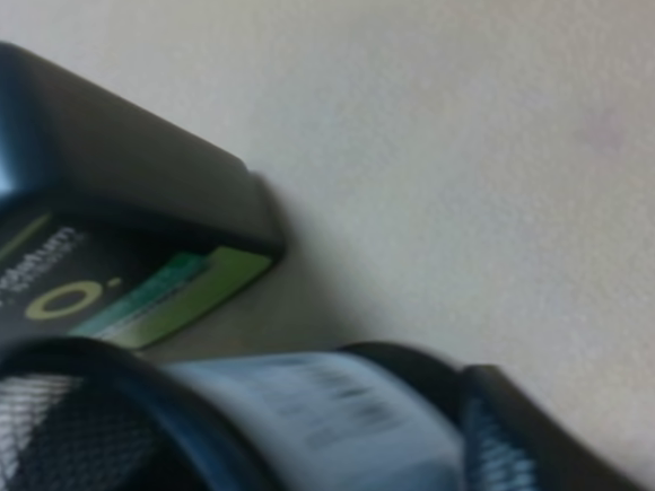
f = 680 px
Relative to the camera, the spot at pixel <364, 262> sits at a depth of eighteen centimetres.
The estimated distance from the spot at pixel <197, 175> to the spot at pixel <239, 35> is six centimetres.
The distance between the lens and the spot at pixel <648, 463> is fifteen centimetres.
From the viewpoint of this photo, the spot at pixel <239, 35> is twenty centimetres away.
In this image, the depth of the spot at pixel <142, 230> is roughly thirteen centimetres.
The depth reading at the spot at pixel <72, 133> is twelve centimetres.
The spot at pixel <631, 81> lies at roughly sixteen centimetres from the camera.
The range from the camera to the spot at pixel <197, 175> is sixteen centimetres.
